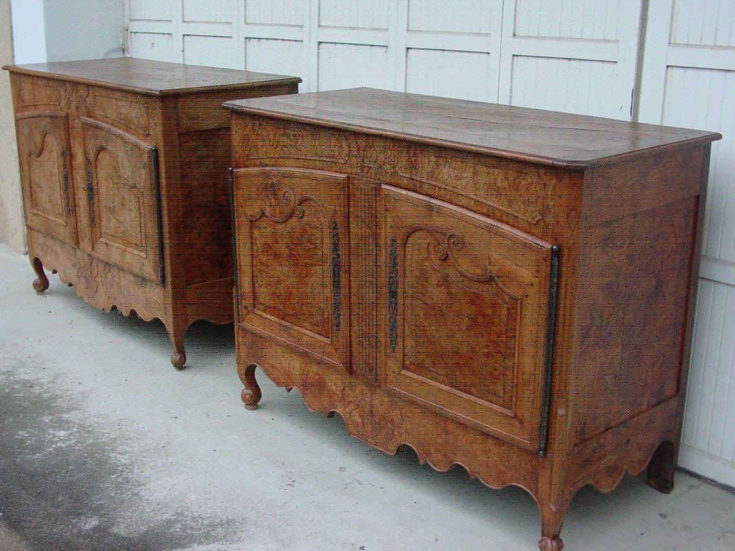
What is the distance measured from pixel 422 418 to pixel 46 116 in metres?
2.28

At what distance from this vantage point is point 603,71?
105 inches

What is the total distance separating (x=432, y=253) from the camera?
2.30 metres

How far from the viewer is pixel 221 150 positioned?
338 centimetres

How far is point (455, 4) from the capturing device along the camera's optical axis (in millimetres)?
3072

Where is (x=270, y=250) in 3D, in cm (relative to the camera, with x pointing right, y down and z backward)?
(-31, -8, -284)

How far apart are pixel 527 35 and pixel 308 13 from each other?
1118mm

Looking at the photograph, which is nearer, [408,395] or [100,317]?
[408,395]

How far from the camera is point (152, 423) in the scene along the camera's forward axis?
3.06 metres

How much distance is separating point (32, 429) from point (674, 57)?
7.67 feet

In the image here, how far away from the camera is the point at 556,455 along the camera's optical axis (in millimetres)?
2132

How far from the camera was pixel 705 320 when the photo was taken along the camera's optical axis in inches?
102

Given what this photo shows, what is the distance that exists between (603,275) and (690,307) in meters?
0.48

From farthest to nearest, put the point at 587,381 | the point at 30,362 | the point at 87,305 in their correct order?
the point at 87,305 → the point at 30,362 → the point at 587,381

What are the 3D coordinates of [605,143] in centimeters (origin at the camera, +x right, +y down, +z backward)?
(56, -31, -214)

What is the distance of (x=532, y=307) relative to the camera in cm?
209

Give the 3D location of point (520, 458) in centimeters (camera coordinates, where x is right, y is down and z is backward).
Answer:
(38, 45, -222)

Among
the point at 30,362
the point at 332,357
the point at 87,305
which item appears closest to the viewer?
the point at 332,357

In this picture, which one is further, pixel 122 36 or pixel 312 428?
pixel 122 36

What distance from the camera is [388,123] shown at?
245 centimetres

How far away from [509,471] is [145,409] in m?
1.46

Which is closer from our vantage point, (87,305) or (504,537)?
(504,537)

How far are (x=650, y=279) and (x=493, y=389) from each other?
490 mm
